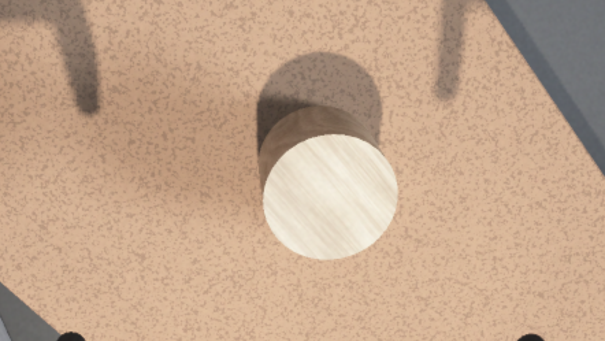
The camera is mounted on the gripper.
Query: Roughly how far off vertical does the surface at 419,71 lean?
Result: ~90°.
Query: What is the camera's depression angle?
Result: ~69°.
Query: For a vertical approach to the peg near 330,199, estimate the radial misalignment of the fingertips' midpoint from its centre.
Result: ~2.0 cm.
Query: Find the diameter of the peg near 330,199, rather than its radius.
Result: ~3.2 cm.
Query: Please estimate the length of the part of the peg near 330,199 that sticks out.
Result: ~2.5 cm.
